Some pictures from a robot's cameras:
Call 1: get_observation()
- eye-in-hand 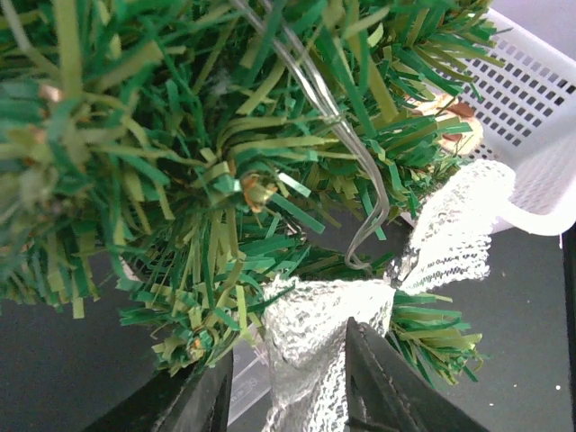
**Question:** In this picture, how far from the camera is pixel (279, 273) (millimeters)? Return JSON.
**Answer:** {"value_mm": 84}

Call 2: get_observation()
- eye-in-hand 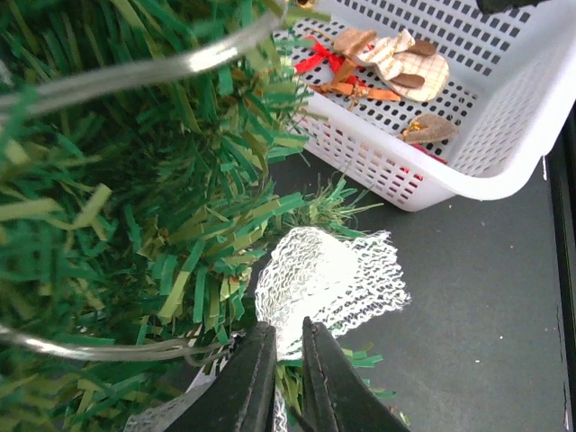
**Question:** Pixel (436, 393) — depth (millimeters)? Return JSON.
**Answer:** {"value_mm": 248}

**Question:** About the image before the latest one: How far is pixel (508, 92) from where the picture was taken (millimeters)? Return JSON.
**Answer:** {"value_mm": 392}

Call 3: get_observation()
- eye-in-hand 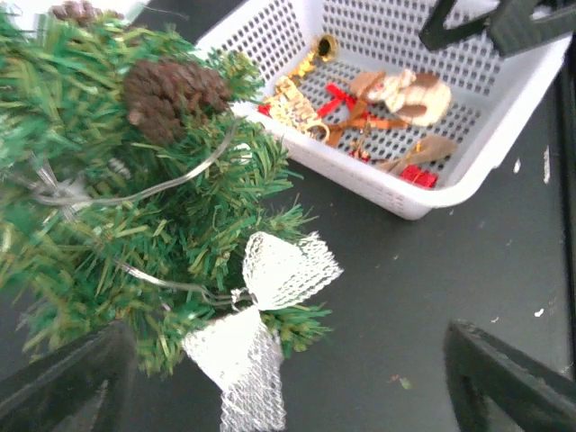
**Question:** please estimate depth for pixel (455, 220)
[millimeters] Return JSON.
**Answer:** {"value_mm": 368}

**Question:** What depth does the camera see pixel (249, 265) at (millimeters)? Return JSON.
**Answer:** {"value_mm": 185}

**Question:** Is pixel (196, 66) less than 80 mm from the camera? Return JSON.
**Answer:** {"value": false}

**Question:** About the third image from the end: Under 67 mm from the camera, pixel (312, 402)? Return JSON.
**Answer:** {"value": false}

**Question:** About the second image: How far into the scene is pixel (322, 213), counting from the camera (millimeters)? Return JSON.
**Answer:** {"value_mm": 113}

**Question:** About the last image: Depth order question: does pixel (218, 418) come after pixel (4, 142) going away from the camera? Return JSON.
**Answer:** {"value": true}

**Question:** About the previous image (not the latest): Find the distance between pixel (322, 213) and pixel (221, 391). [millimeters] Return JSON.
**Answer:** {"value_mm": 65}

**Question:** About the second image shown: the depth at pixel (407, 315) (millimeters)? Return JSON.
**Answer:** {"value_mm": 271}

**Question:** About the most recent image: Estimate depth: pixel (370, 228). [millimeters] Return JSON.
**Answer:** {"value_mm": 379}

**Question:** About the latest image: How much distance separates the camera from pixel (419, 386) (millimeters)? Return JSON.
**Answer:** {"value_mm": 298}

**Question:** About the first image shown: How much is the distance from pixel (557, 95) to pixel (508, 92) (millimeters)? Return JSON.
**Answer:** {"value_mm": 45}

